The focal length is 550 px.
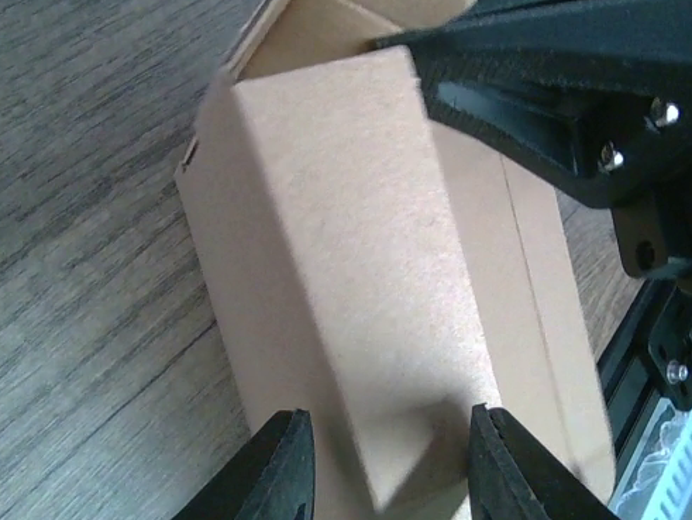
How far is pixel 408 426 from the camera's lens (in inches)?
3.50

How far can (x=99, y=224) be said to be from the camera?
190 mm

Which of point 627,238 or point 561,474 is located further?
point 627,238

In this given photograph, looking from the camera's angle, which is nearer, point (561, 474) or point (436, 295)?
point (561, 474)

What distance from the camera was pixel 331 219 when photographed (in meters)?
0.085

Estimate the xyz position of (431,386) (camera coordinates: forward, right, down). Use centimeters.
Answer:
(9.1, 1.4, 2.1)

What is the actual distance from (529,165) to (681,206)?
0.039m

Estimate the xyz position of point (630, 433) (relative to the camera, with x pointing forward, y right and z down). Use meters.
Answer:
(0.326, 0.174, 0.106)

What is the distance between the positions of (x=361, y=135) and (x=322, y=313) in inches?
1.10

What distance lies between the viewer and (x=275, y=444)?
7.9 centimetres

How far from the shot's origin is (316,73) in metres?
0.082

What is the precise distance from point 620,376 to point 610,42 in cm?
28.0

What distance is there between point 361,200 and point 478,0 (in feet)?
0.181

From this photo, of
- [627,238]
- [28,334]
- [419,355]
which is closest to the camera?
[419,355]

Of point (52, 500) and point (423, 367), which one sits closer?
point (423, 367)

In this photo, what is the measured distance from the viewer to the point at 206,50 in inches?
8.25

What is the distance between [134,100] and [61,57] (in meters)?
0.025

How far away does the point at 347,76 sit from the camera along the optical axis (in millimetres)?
84

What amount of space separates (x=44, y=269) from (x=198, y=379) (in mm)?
62

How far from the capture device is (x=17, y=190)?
0.179 meters

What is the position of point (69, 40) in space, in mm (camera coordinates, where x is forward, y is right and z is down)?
(187, -92, -73)

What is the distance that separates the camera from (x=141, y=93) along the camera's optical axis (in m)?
0.198

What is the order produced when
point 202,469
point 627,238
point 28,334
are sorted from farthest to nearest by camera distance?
point 202,469 → point 28,334 → point 627,238
